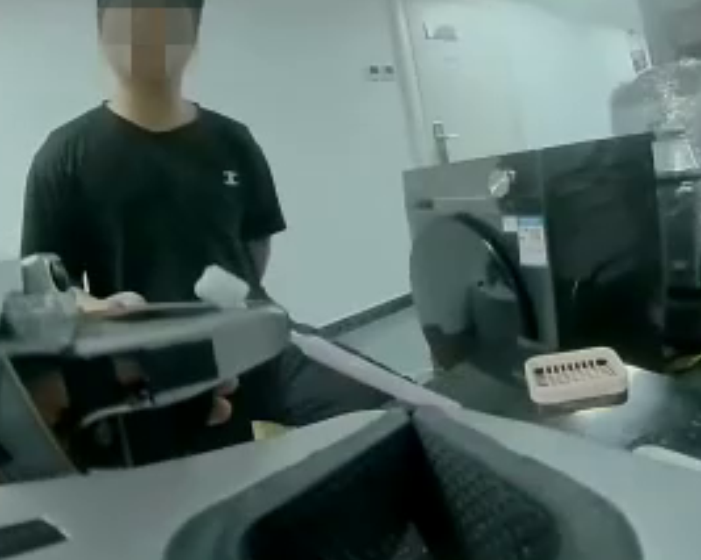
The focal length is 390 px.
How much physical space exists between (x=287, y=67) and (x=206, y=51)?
437mm

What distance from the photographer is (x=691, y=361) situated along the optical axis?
107.0 cm

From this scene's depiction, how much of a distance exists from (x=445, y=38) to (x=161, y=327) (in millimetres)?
2836

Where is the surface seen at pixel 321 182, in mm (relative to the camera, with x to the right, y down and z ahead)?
(-166, -526, 2129)

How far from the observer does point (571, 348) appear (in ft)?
2.66

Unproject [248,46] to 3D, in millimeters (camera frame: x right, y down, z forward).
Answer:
(-573, -1193, 1841)

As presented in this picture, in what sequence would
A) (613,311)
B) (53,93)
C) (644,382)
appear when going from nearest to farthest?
1. (644,382)
2. (613,311)
3. (53,93)

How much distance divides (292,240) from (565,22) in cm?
323.9

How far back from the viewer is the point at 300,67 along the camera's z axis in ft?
6.50

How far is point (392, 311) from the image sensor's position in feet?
7.92

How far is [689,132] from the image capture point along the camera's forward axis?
1000mm

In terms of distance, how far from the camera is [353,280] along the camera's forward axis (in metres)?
2.28

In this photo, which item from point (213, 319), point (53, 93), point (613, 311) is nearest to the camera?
point (213, 319)

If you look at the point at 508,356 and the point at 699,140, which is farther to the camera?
the point at 699,140

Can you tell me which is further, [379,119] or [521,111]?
[521,111]

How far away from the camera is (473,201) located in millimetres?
902

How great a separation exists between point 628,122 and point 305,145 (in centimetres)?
157.4

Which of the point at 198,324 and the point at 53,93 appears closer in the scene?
the point at 198,324

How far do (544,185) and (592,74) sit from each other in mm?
3533

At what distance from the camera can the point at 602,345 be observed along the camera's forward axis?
872 millimetres

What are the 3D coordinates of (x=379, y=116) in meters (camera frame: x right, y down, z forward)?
(0.156, -0.966, 2.218)

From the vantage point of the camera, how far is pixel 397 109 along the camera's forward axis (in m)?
2.27

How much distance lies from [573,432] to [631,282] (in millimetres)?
742
